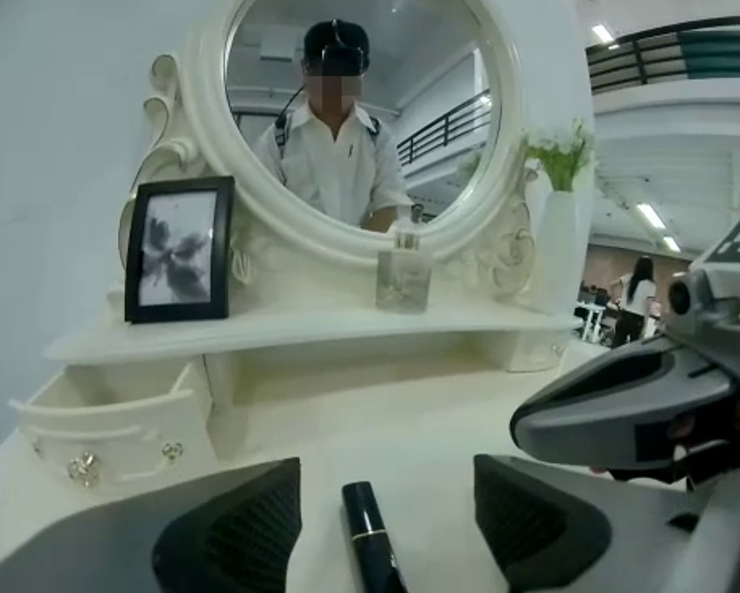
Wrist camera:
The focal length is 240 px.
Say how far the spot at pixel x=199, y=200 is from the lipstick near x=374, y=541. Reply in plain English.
The estimated distance from the lipstick near x=374, y=541 to the spot at pixel x=199, y=200 is 13.1 inches.

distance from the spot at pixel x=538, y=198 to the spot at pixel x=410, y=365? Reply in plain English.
Taking depth into account, the spot at pixel x=538, y=198 and the spot at pixel x=410, y=365 are 15.2 inches apart.

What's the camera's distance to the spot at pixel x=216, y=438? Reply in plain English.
Measured from the camera, the spot at pixel x=216, y=438 is 7.1 inches away.

